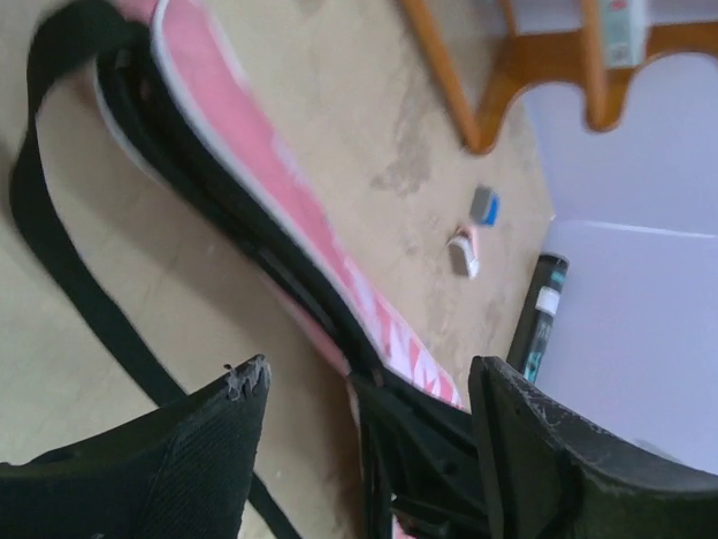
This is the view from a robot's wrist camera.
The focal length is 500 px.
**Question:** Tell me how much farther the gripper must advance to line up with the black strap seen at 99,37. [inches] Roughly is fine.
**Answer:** 4 inches

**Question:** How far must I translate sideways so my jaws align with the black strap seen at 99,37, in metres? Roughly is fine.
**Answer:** 0.11 metres to the left

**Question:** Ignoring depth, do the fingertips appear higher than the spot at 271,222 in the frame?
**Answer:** no

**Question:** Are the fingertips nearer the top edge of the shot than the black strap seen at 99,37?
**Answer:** no

